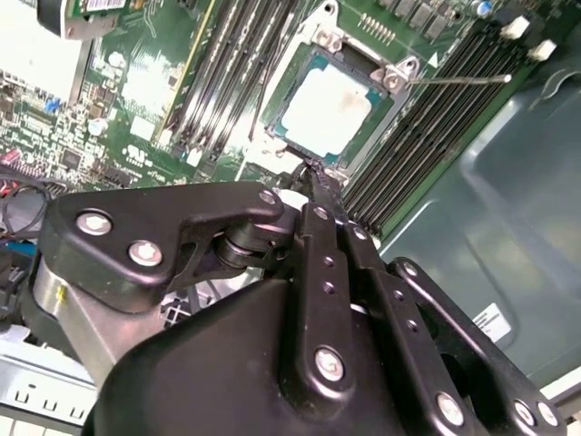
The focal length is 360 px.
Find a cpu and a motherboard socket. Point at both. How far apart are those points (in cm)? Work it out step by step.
Cpu: at (332, 109), depth ≈ 21.4 cm
Motherboard socket: at (273, 135), depth ≈ 22.7 cm
Gap in the image plane ≈ 3.8 cm
Depth gap = 22.7 - 21.4 = 1.3 cm
Total distance = √(gap in the image plane² + depth gap²) = √(3.8² + 1.3²) = 4.0 cm
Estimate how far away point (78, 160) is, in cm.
24.4
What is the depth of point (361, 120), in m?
0.22
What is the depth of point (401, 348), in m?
0.08
